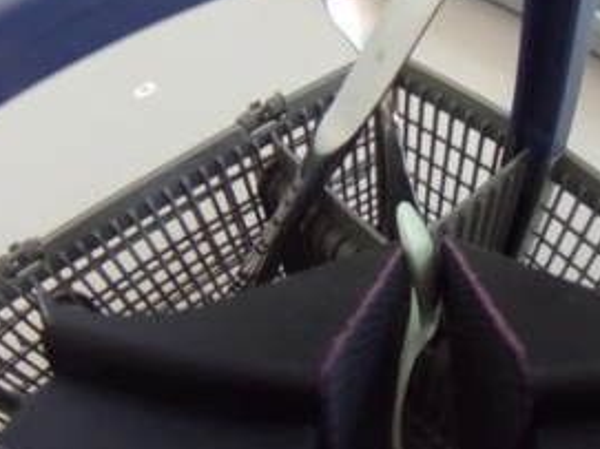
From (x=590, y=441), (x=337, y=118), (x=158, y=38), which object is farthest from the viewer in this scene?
(x=158, y=38)

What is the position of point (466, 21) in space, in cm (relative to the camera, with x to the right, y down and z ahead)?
(14.2, -17.6, 39.3)

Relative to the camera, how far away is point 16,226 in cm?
31.6

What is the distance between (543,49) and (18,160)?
0.38 m

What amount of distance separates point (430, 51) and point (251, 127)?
256 millimetres

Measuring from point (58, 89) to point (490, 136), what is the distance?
0.39 metres

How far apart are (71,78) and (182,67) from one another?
11.4 centimetres

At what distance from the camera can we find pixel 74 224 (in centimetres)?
15.5

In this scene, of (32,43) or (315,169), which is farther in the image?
(315,169)

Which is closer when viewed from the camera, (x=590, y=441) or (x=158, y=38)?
(x=590, y=441)

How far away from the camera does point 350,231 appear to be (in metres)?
0.15

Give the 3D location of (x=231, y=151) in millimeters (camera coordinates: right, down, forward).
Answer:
(-23, -24, 168)

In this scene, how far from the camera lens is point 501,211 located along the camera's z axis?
0.14m

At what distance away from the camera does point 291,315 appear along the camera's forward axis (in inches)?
2.45

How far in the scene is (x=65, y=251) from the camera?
0.16 metres

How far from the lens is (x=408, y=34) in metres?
0.11

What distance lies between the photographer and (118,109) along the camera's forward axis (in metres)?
0.38

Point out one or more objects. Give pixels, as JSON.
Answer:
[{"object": "pale cutlery handle", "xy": [406, 231]}]
